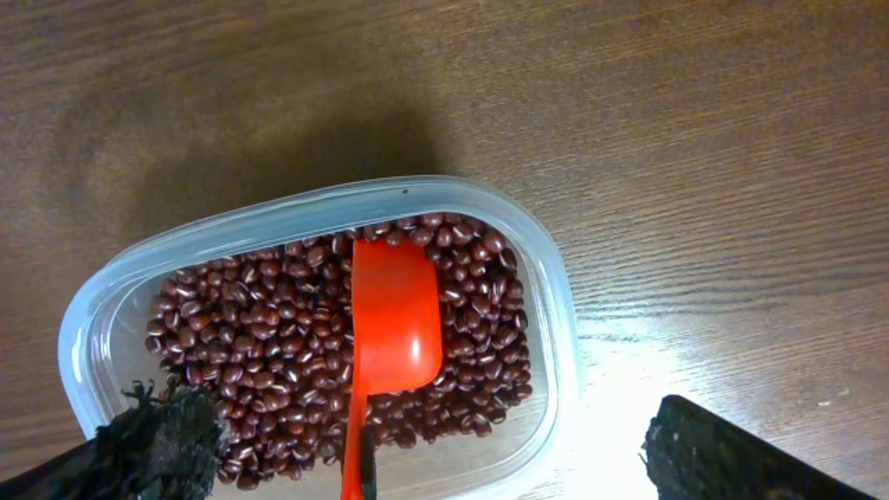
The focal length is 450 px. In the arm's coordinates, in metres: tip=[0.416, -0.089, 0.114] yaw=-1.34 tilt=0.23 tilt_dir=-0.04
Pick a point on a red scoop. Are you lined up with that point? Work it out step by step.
Red scoop: pixel (396, 313)
Going straight down, the gripper lands at: (430, 319)
Gap right in the image ≈ -0.010 m
Gap up in the image ≈ 0.003 m
Image right, in the arm's axes = (cos(yaw), sin(yaw)) = (cos(-1.34), sin(-1.34)) = (0.229, -0.973)
Image up, in the arm's axes = (-sin(yaw), cos(yaw)) = (0.973, 0.229)
Move = gap right * image right + gap up * image up = -0.010 * (0.229, -0.973) + 0.003 * (0.973, 0.229) = (0.001, 0.010) m
Goal = tip + move = (0.416, -0.089) + (0.001, 0.010) = (0.417, -0.079) m
Distance to move = sqrt(0.001^2 + 0.010^2) = 0.010 m
Lined up (within 0.02 m)? 0.010 < 0.02, so yes
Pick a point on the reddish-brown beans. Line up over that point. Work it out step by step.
Reddish-brown beans: pixel (250, 334)
Going straight down, the gripper lands at: (430, 319)
Gap right in the image ≈ -0.065 m
Gap up in the image ≈ -0.010 m
Image right, in the arm's axes = (cos(yaw), sin(yaw)) = (cos(-1.34), sin(-1.34)) = (0.229, -0.973)
Image up, in the arm's axes = (-sin(yaw), cos(yaw)) = (0.973, 0.229)
Move = gap right * image right + gap up * image up = -0.065 * (0.229, -0.973) + (-0.010) * (0.973, 0.229) = (-0.025, 0.061) m
Goal = tip + move = (0.416, -0.089) + (-0.025, 0.061) = (0.391, -0.028) m
Distance to move = sqrt((-0.025)^2 + 0.061^2) = 0.066 m
Lined up to begin with (within 0.02 m)? 0.066 >= 0.02, so no
